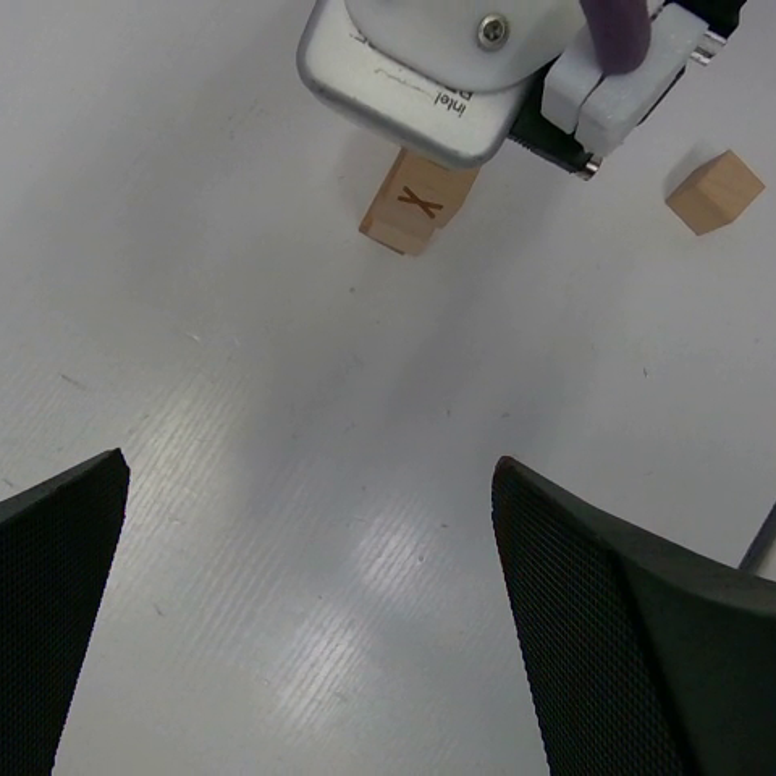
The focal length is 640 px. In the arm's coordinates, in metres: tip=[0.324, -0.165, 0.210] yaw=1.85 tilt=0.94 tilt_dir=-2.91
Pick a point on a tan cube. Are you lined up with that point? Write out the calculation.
Tan cube: at (715, 194)
Spot straight below the gripper: (299, 444)
Error right in the image ~ 0.227 m
Error up in the image ~ 0.139 m
Image right, in the arm's axes = (cos(yaw), sin(yaw)) = (cos(1.85), sin(1.85)) = (-0.276, 0.961)
Image up, in the arm's axes = (-sin(yaw), cos(yaw)) = (-0.961, -0.276)
Move = error right * image right + error up * image up = 0.227 * (-0.276, 0.961) + 0.139 * (-0.961, -0.276) = (-0.196, 0.180) m
Goal = tip + move = (0.324, -0.165) + (-0.196, 0.180) = (0.128, 0.015) m
Length of the move = sqrt((-0.196)**2 + 0.180**2) = 0.266 m
Lined up (within 0.02 m)? 0.266 >= 0.02, so no
